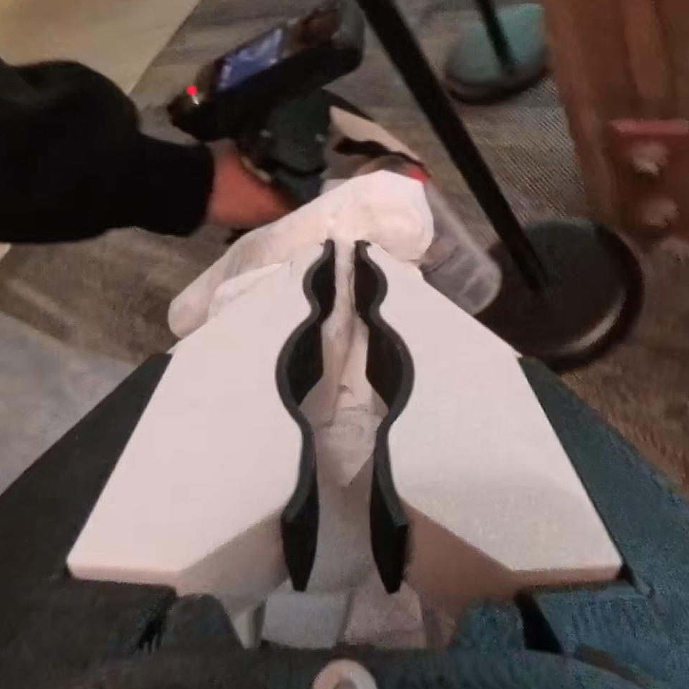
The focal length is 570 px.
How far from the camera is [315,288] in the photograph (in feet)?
0.38

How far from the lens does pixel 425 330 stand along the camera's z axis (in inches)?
3.98

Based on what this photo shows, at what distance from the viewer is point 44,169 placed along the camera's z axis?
0.31m

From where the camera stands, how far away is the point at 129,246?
150.1cm

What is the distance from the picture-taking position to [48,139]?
0.30 metres

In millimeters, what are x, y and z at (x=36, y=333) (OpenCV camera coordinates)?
(-178, -9, 332)

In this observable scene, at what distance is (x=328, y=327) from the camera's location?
0.453ft

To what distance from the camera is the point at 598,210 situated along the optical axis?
0.79m

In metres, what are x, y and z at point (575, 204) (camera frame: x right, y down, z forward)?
(0.353, -0.221, 0.860)

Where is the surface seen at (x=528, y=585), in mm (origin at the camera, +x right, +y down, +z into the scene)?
(20, 26, 65)

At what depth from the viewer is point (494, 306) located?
0.82 m

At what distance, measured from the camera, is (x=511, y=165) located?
37.70 inches
